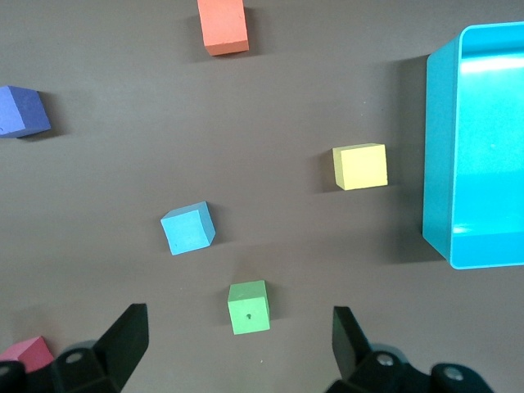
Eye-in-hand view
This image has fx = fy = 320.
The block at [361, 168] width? 7.5 centimeters
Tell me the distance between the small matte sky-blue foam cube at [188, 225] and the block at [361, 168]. 26.9 centimeters
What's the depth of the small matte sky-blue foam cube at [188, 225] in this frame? 47.8 centimeters
